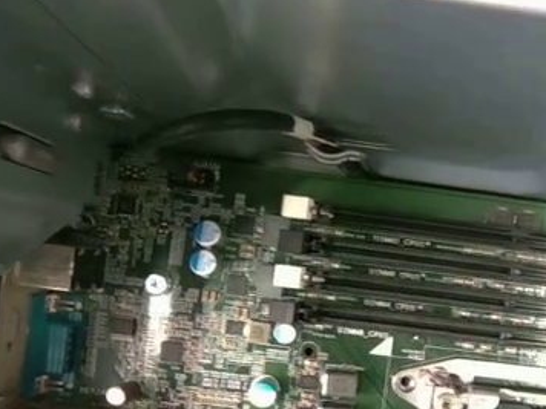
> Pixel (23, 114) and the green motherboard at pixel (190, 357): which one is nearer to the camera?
For pixel (23, 114) versus the green motherboard at pixel (190, 357), closer to the camera is pixel (23, 114).
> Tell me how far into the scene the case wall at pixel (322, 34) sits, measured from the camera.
Measured from the camera, the case wall at pixel (322, 34) is 4 inches away.
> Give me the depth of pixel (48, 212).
From where the picture was taken, pixel (48, 212) is about 6 inches away.
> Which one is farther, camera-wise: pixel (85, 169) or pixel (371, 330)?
Looking at pixel (85, 169) and pixel (371, 330), the one further back is pixel (371, 330).
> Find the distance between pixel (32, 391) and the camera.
In this image, the depth of pixel (32, 391) is roughly 7 inches.
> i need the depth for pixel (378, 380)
The distance between the lens and pixel (378, 380) is 7 inches.
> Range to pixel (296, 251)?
From the viewpoint of this photo, pixel (296, 251) is 7 inches away.
